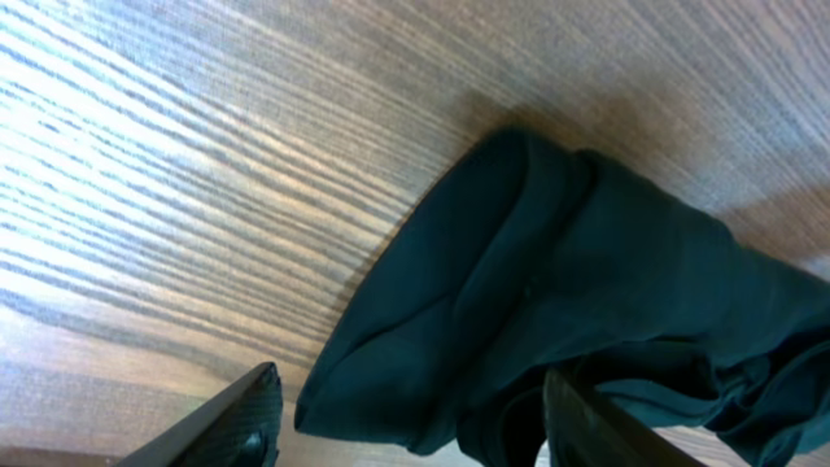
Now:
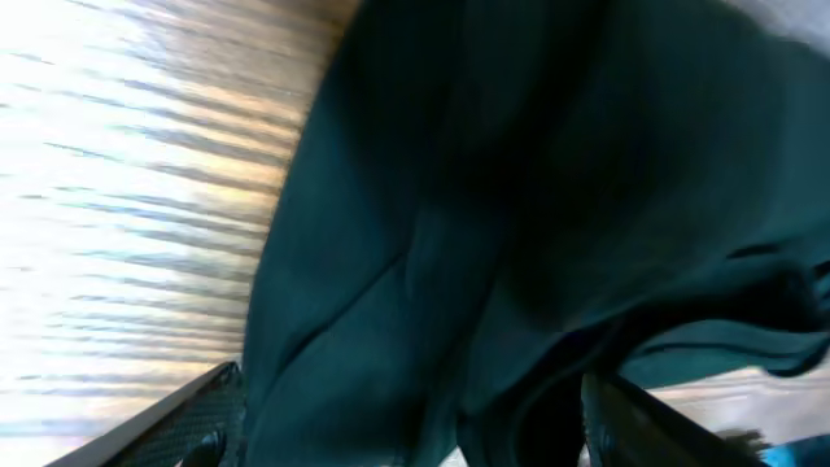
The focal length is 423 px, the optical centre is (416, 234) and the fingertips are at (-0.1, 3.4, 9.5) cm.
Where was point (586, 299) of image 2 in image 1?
[559, 339]
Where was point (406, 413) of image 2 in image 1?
[421, 408]
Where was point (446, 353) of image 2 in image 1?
[460, 367]
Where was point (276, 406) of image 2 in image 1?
[338, 379]
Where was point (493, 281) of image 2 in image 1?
[508, 318]
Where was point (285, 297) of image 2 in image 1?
[372, 303]
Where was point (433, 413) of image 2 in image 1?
[443, 409]
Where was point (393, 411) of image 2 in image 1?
[412, 406]
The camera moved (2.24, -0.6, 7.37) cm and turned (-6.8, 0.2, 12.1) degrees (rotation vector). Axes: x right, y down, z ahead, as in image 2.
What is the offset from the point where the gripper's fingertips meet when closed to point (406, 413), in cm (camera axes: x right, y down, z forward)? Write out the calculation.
In image 1: (421, 408)
Lens distortion: small
Corrected for the turn = (421, 408) rotated by (6.8, -0.2, -12.1) degrees = (449, 348)
Shift in y = 348 - 413 = -65 px
Pixels from centre = 348 - 234 = 114 px
Depth = (focal length · move down - pixels from centre · move ahead) / shift = (423 · (-0.6) - 114 · 7.37) / (-65) = (-253.8 - 840.18) / (-65) = -1093.98 / (-65) = 16.8 cm
Right of the camera = (x - centre x) · depth / focal length = (406 - 416) · 16.8 / 423 = -0.4 cm
Down from the camera = (y - centre y) · depth / focal length = (413 - 234) · 16.8 / 423 = 7.1 cm
From the fingertips = (right, down, depth) - fingertips = (-0.4, 7.1, 16.8) - (-0.1, 3.4, 9.5) = (-0.3, 3.7, 7.3) cm
If I closed now, would that point be between the fingertips? no
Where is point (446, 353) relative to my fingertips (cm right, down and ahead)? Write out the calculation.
In image 1: (460, 367)
Lens distortion: small
Corrected for the turn = (460, 367) rotated by (6.8, -0.2, -12.1) degrees = (478, 302)
Shift in y = 302 - 353 = -51 px
Pixels from centre = 302 - 234 = 68 px
Depth = (focal length · move down - pixels from centre · move ahead) / shift = (423 · (-0.6) - 68 · 7.37) / (-51) = (-253.8 - 501.16) / (-51) = -754.96 / (-51) = 14.8 cm
Right of the camera = (x - centre x) · depth / focal length = (446 - 416) · 14.8 / 423 = 1.0 cm
Down from the camera = (y - centre y) · depth / focal length = (353 - 234) · 14.8 / 423 = 4.2 cm
From the fingertips = (right, down, depth) - fingertips = (1.0, 4.2, 14.8) - (-0.1, 3.4, 9.5) = (1.1, 0.8, 5.3) cm
If I closed now, would that point be between the fingertips? no
